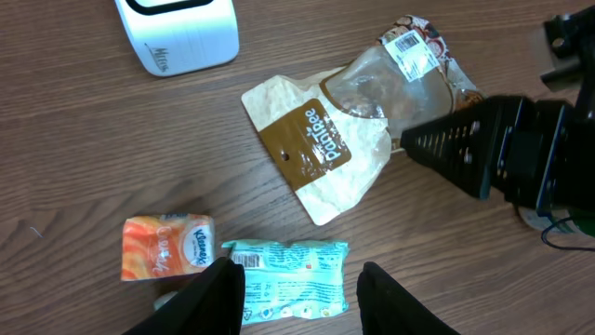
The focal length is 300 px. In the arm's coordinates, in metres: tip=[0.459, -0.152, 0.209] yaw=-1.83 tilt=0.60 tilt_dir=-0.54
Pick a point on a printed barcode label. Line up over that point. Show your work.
Printed barcode label: pixel (414, 57)
Spot straight below the gripper: (256, 226)
Gap right in the image ≈ 0.151 m
Gap up in the image ≈ 0.172 m
Image right, in the arm's axes = (cos(yaw), sin(yaw)) = (cos(-1.83), sin(-1.83)) = (-0.256, -0.967)
Image up, in the arm's axes = (-sin(yaw), cos(yaw)) = (0.967, -0.256)
Move = gap right * image right + gap up * image up = 0.151 * (-0.256, -0.967) + 0.172 * (0.967, -0.256) = (0.128, -0.190) m
New position = tip + move = (0.459, -0.152) + (0.128, -0.190) = (0.587, -0.342) m
Length of the move = sqrt(0.128^2 + (-0.190)^2) = 0.229 m
Lined up before moving (within 0.02 m)? 0.229 >= 0.02, so no
